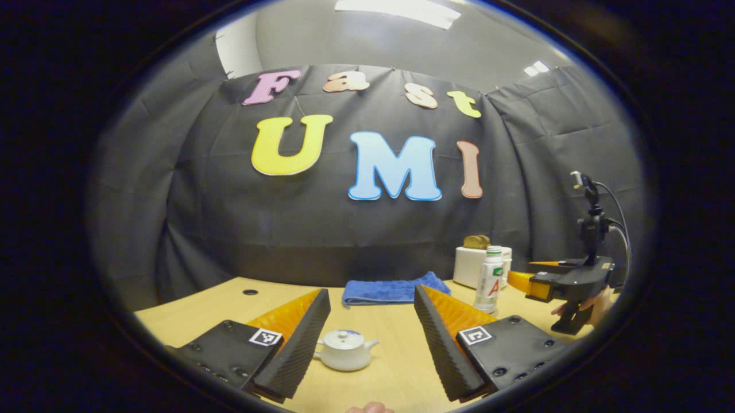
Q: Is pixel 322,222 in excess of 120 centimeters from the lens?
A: no
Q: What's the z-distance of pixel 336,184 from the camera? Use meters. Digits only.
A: 0.66
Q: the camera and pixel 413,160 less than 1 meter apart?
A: yes
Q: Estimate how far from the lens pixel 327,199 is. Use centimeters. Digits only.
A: 65
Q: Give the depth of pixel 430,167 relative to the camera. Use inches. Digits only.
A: 28
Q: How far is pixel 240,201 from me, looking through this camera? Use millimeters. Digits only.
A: 591
